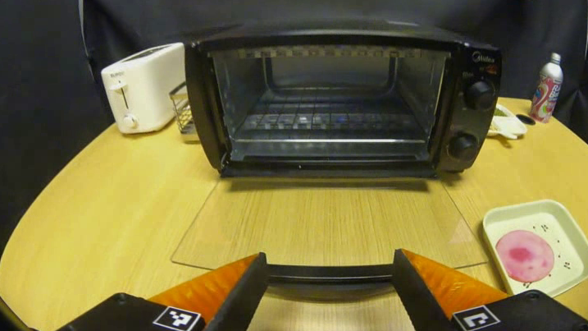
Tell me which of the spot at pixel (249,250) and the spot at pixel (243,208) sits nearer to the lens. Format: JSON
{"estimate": "spot at pixel (249,250)"}

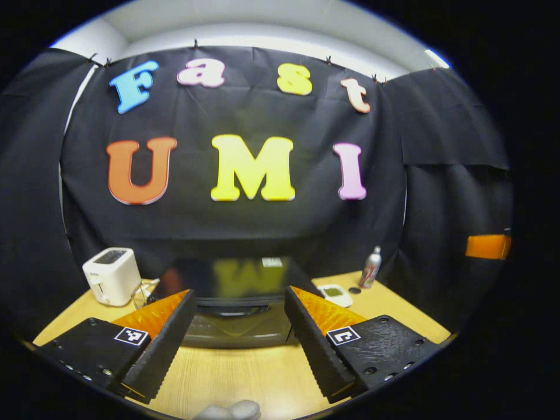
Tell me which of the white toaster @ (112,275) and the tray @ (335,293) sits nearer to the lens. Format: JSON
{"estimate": "white toaster"}

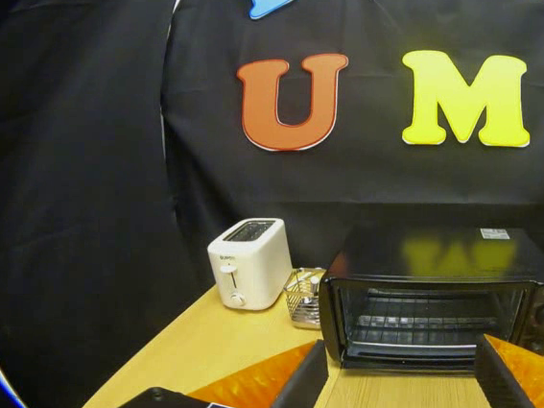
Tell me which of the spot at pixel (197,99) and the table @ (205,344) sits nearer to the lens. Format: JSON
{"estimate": "table @ (205,344)"}

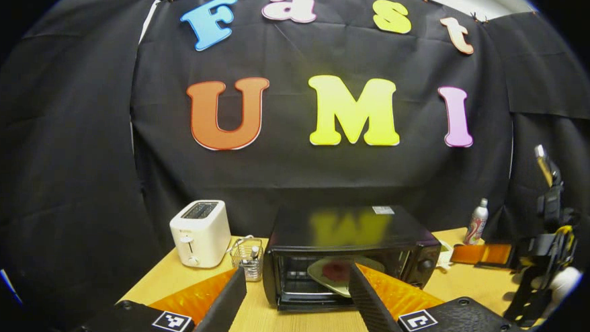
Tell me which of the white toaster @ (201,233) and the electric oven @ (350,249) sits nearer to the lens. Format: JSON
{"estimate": "electric oven"}

